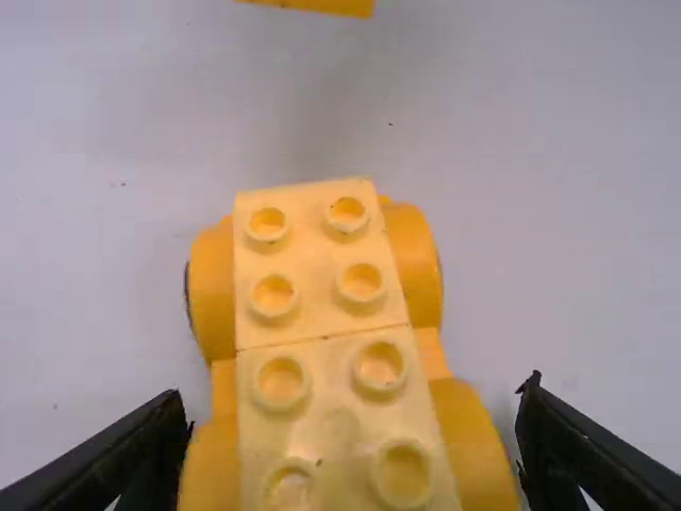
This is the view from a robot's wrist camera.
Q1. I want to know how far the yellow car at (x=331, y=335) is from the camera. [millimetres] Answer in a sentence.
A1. It's 72 mm away.

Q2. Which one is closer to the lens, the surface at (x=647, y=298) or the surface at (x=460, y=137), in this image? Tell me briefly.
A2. Looks like the surface at (x=647, y=298).

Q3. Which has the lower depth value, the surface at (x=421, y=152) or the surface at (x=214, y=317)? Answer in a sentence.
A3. The surface at (x=214, y=317) is nearer the lens.

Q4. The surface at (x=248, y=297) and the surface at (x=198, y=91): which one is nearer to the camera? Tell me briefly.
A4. The surface at (x=248, y=297), it seems.

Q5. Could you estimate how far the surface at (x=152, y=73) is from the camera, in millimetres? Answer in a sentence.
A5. I'd say 183 mm.

